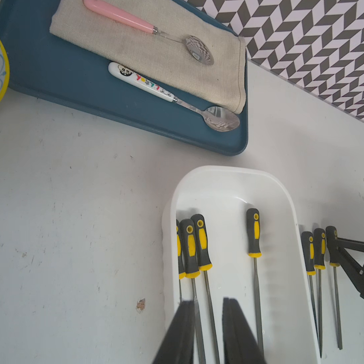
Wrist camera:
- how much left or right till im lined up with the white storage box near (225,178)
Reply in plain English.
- Best guess: 0.044 m right.
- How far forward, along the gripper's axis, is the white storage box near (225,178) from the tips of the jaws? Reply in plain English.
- That'd be 0.198 m.
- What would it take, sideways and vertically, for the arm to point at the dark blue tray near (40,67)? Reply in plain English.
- Shift 0.175 m left and 0.075 m up.
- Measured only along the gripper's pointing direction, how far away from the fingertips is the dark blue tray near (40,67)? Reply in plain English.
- 0.217 m.
